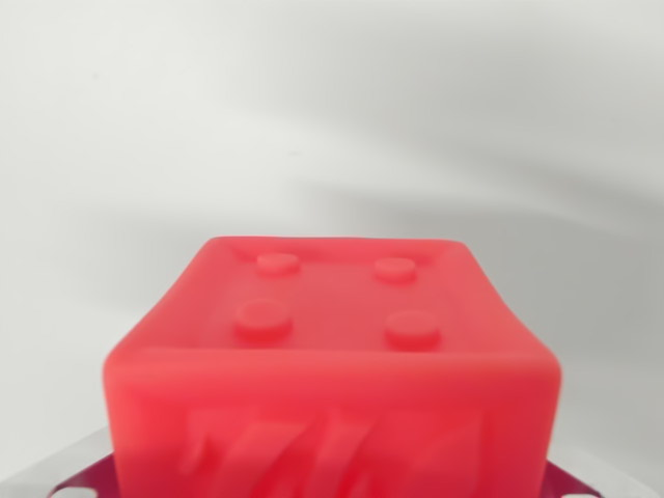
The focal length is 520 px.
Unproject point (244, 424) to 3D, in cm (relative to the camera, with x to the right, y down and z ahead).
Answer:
(-1.2, 2.2, 6.7)

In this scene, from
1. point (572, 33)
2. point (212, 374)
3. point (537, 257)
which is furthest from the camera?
point (537, 257)

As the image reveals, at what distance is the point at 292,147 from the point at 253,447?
0.127 m

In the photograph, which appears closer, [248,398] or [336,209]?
[248,398]

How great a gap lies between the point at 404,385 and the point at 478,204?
5.13 inches

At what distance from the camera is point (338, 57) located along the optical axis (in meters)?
0.171

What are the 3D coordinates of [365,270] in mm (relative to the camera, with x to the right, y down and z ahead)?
(5, 4, 95)

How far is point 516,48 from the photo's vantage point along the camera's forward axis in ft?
0.559

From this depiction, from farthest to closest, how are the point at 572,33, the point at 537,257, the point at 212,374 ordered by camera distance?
the point at 537,257, the point at 572,33, the point at 212,374

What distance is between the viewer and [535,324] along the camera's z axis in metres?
0.198

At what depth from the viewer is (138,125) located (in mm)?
178

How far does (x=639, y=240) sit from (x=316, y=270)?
146 mm

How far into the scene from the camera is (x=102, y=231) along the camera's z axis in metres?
0.188

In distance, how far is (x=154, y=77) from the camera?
0.173 meters

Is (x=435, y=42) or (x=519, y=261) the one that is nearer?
(x=435, y=42)

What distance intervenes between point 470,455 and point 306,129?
0.428 feet

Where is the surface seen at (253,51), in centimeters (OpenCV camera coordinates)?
(-2.8, -6.5, 17.1)

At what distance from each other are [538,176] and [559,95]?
0.027 meters

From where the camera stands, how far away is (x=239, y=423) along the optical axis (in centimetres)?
6.7

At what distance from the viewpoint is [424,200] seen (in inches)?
7.27

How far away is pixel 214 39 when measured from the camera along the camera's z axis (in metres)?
0.170

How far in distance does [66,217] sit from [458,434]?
0.166m

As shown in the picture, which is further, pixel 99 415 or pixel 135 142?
pixel 99 415
